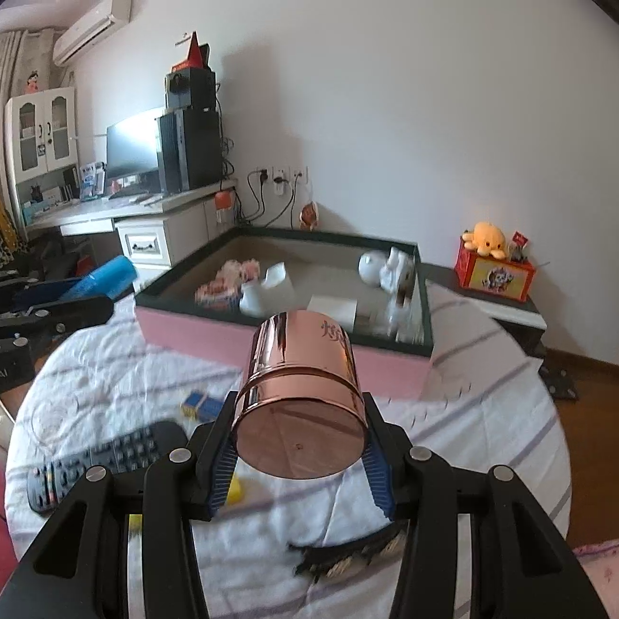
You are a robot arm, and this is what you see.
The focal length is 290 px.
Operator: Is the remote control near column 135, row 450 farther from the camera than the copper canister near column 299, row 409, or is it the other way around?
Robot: My answer is the remote control.
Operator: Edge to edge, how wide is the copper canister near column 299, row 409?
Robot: I'd say 4.0 cm.
